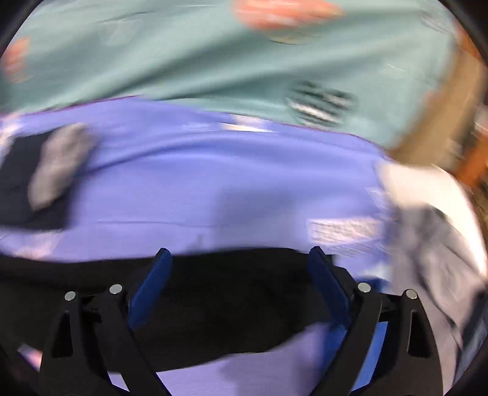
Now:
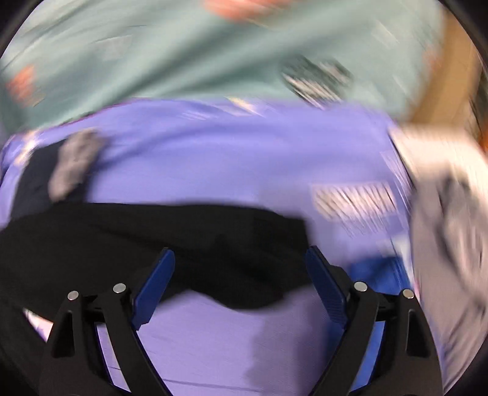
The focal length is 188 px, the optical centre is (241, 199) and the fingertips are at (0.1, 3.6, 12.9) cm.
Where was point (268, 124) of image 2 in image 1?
[269, 145]
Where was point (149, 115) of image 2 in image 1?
[147, 117]
